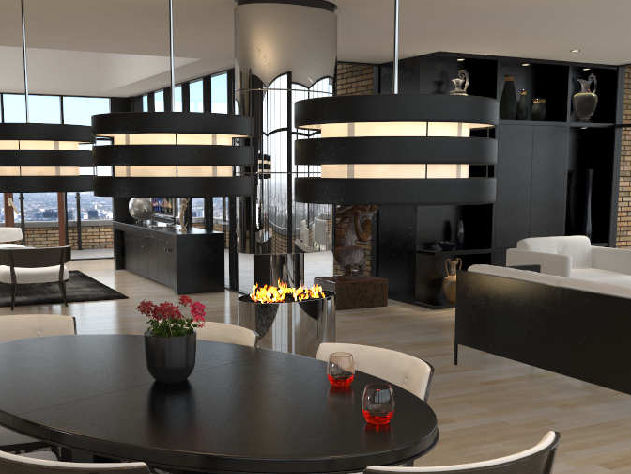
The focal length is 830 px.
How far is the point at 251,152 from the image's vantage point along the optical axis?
2773mm

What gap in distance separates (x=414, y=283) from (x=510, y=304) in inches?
137

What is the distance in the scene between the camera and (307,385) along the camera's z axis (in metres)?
2.83

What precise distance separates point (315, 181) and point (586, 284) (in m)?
3.70

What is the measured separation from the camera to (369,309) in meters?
9.03

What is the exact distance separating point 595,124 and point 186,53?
4.82 metres

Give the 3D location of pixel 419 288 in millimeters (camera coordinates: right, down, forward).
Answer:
(1167, 579, 9340)

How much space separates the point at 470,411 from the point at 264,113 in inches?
99.7

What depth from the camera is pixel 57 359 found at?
3.20m

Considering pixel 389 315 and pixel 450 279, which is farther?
pixel 450 279

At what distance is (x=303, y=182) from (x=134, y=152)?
0.69 metres

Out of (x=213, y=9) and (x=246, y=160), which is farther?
(x=213, y=9)

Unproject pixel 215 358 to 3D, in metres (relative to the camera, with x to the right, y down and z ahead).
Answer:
(-0.39, 0.48, 3.22)

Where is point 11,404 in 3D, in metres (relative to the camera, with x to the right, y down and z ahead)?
(-0.96, 0.53, 2.57)

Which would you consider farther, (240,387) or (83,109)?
(83,109)

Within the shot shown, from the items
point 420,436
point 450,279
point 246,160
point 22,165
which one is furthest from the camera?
point 450,279

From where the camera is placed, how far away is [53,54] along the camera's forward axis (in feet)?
42.9

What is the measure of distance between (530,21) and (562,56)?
2390 mm

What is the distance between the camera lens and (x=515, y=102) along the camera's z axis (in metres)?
9.46

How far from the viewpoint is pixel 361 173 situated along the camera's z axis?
2.07 meters

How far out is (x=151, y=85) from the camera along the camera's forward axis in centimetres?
1218

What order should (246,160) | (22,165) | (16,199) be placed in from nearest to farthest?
(246,160) < (22,165) < (16,199)

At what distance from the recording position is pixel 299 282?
21.0 ft
